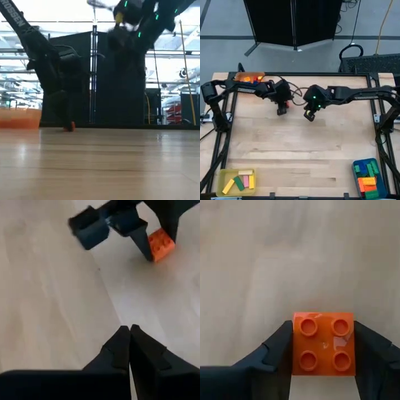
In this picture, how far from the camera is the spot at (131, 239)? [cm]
The camera sees the spot at (131, 239) at a depth of 27.2 centimetres.
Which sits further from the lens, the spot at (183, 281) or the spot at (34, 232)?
Ranking the spot at (34, 232) and the spot at (183, 281) by depth, the farther comes out as the spot at (34, 232).
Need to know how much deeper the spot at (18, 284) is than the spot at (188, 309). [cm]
How much farther the spot at (18, 284) is than the spot at (188, 309) from the camera: 8.6 centimetres.
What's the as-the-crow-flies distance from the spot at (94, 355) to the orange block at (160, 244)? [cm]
Between the spot at (94, 355) and the orange block at (160, 244), the distance is 16.8 centimetres.
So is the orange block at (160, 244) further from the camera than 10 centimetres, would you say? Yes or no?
yes
